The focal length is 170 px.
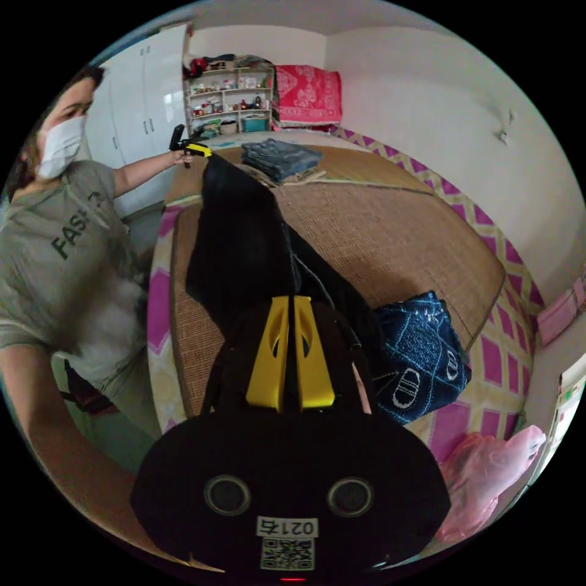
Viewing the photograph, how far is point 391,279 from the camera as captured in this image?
1.559ft

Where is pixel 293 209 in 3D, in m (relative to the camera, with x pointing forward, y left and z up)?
(0.607, 0.001, 0.332)

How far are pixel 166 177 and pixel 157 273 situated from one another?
229.7 centimetres

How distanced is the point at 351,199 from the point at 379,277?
455mm

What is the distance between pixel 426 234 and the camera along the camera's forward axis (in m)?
0.662

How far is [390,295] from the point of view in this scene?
1.450 feet

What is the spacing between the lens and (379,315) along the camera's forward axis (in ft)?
1.145

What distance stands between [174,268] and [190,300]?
0.136 m

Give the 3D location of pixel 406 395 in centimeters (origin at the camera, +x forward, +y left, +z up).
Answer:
(26.1, -21.6, -18.6)

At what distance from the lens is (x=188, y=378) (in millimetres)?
301

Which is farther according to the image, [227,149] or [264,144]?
[227,149]

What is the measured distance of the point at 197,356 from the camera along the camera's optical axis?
12.79 inches

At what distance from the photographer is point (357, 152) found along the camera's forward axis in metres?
1.316

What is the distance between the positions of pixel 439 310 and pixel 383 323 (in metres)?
0.186

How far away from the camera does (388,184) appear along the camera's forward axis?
914 mm

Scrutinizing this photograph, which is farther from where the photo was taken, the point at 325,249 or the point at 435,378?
the point at 325,249

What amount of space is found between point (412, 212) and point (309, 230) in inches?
26.75

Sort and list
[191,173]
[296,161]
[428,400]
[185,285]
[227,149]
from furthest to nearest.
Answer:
[227,149]
[191,173]
[296,161]
[185,285]
[428,400]

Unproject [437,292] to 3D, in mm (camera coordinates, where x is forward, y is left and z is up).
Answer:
(475, -491, 20)

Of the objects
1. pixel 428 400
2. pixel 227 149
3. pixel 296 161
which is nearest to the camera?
pixel 428 400

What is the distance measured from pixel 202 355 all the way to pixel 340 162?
1.404 meters

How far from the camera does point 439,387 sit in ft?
0.855

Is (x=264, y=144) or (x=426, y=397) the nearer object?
(x=426, y=397)
